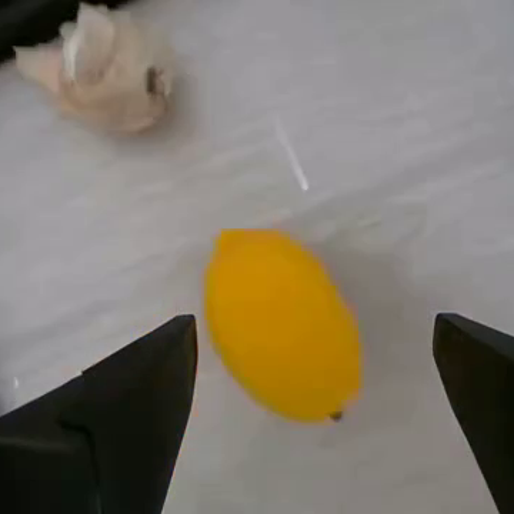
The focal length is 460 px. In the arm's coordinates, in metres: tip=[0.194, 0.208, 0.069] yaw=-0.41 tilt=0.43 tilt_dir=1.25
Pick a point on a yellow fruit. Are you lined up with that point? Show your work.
Yellow fruit: pixel (281, 327)
Spot straight below the gripper: (309, 333)
Gap right in the image ≈ -0.008 m
Gap up in the image ≈ 0.002 m
Image right, in the arm's axes = (cos(yaw), sin(yaw)) = (cos(-0.41), sin(-0.41)) = (0.917, -0.399)
Image up, in the arm's axes = (-sin(yaw), cos(yaw)) = (0.399, 0.917)
Move = gap right * image right + gap up * image up = -0.008 * (0.917, -0.399) + 0.002 * (0.399, 0.917) = (-0.007, 0.005) m
Target = tip + move = (0.194, 0.208) + (-0.007, 0.005) = (0.187, 0.213) m
Distance to move = sqrt((-0.007)^2 + 0.005^2) = 0.009 m
Lined up (within 0.02 m)? 0.009 < 0.02, so yes
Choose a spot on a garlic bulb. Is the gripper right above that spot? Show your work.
Garlic bulb: pixel (103, 70)
Spot straight below the gripper: (309, 333)
Gap right in the image ≈ -0.066 m
Gap up in the image ≈ 0.085 m
Image right, in the arm's axes = (cos(yaw), sin(yaw)) = (cos(-0.41), sin(-0.41)) = (0.917, -0.399)
Image up, in the arm's axes = (-sin(yaw), cos(yaw)) = (0.399, 0.917)
Move = gap right * image right + gap up * image up = -0.066 * (0.917, -0.399) + 0.085 * (0.399, 0.917) = (-0.027, 0.104) m
Target = tip + move = (0.194, 0.208) + (-0.027, 0.104) = (0.167, 0.312) m
Distance to move = sqrt((-0.027)^2 + 0.104^2) = 0.107 m
Lined up (within 0.02 m)? 0.107 >= 0.02, so no
